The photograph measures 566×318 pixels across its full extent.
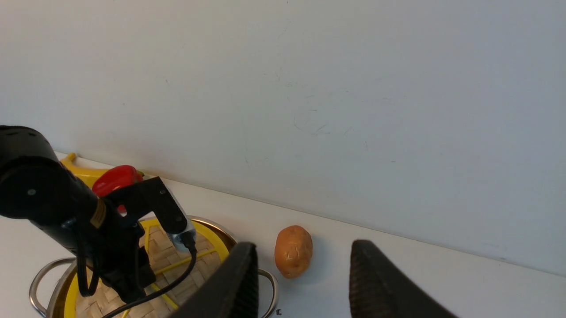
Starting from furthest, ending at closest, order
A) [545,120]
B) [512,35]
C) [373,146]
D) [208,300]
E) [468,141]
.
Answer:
[373,146] > [468,141] > [545,120] > [512,35] > [208,300]

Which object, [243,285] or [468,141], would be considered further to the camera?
[468,141]

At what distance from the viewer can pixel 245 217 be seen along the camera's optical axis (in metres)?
0.76

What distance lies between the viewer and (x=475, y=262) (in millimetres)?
691

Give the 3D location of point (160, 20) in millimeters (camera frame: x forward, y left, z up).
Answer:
(583, 190, 211)

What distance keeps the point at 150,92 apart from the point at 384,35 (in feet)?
1.32

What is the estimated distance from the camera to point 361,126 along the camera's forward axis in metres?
0.60

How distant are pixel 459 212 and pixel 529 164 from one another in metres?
0.14

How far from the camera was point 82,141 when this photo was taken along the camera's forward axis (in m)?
0.84

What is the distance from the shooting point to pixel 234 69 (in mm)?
601

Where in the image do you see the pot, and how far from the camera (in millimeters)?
(42, 274), 575 millimeters

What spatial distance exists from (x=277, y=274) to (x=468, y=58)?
43.0 centimetres

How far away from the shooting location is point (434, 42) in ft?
1.59

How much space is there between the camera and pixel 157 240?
1.929 ft

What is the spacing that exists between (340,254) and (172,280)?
291 mm

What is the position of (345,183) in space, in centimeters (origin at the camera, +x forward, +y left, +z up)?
(68.9, -9.2, -3.0)

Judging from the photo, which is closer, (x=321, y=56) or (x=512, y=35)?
(x=512, y=35)

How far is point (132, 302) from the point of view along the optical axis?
1.467ft
